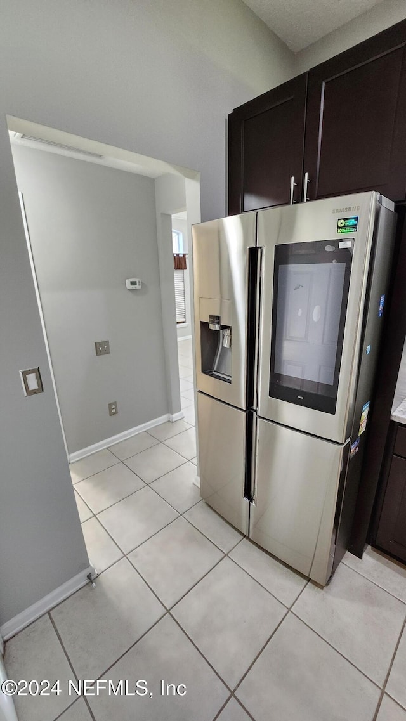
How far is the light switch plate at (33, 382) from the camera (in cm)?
126.2
